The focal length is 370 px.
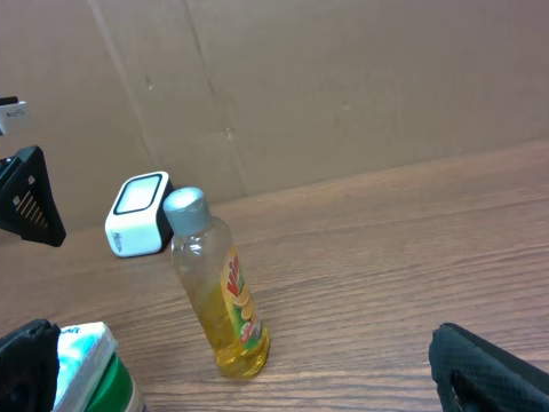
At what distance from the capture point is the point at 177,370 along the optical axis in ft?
1.109

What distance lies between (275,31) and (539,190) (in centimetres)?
39.9

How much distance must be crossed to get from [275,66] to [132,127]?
0.264 m

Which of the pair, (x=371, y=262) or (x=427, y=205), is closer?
(x=371, y=262)

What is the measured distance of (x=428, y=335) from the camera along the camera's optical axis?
1.010ft

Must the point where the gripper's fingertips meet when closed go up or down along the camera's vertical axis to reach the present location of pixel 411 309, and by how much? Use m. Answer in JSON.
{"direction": "down", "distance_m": 0.058}

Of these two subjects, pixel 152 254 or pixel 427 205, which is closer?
pixel 427 205

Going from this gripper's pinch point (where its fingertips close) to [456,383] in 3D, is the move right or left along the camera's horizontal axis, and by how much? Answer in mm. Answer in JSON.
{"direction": "right", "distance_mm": 46}

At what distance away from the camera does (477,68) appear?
0.534 m

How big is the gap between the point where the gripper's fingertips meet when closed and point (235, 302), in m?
0.199

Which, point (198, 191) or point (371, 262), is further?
point (371, 262)

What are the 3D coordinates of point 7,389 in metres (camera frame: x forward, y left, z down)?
(0.070, 0.053, 0.036)

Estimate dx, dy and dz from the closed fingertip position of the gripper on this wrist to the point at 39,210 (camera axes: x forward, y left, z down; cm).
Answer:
(17.5, 17.2, -3.1)

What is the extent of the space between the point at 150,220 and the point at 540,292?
1.502 feet

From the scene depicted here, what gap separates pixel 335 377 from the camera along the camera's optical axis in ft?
0.965

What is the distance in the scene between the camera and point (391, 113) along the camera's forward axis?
573mm

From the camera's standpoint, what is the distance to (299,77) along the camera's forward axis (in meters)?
0.562

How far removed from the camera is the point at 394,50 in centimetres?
53.3

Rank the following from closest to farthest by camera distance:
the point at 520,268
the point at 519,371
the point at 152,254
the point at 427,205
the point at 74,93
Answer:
1. the point at 519,371
2. the point at 520,268
3. the point at 427,205
4. the point at 152,254
5. the point at 74,93

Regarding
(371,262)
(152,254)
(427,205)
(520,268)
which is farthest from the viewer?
(152,254)

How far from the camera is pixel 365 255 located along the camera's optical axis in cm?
42.3

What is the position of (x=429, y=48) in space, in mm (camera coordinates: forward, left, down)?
(528, -216, -220)

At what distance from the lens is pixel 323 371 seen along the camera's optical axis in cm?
30.1

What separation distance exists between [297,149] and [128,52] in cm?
30.9

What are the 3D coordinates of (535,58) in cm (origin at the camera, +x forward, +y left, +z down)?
(52.3, -35.7, -20.1)

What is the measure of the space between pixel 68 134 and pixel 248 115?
1.088 feet

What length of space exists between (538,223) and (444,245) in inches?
3.79
